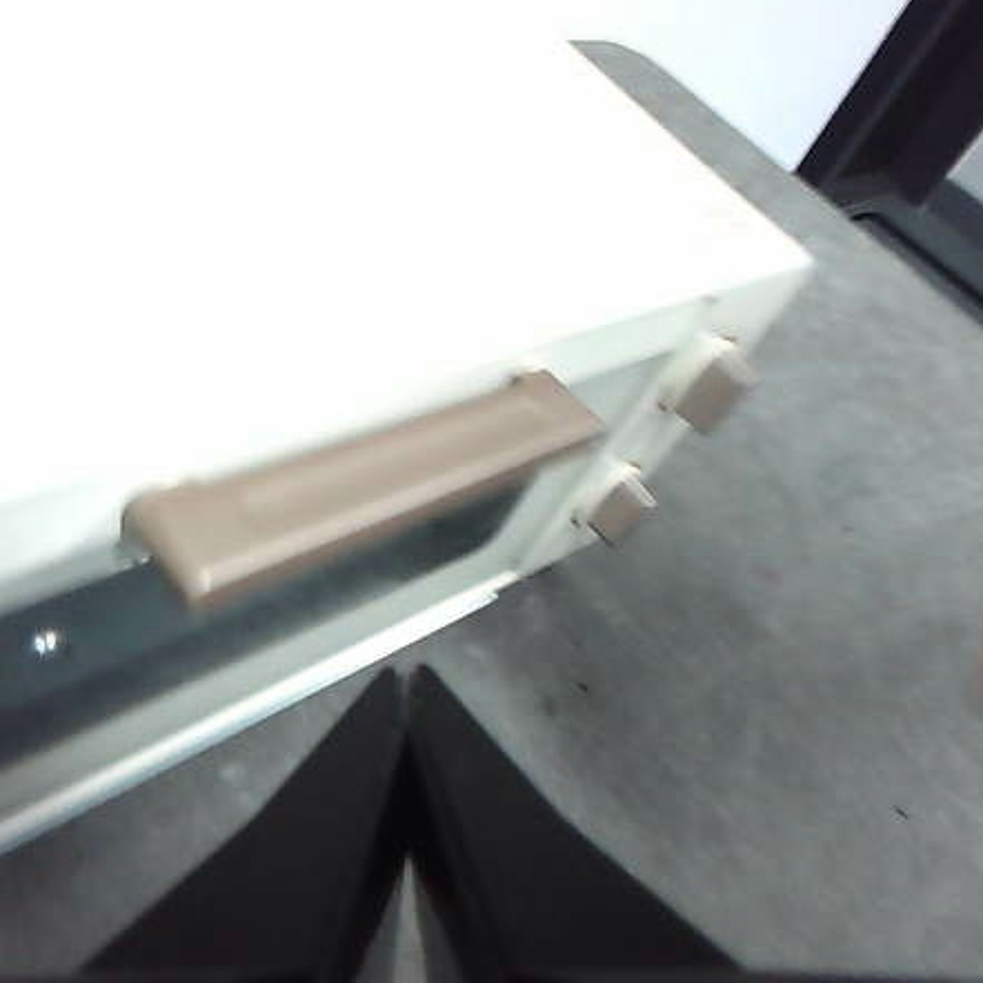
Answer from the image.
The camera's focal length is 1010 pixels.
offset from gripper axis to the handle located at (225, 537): left by 0.040 m; down by 0.021 m
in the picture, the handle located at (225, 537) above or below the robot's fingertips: above
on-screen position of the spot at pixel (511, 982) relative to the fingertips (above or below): below
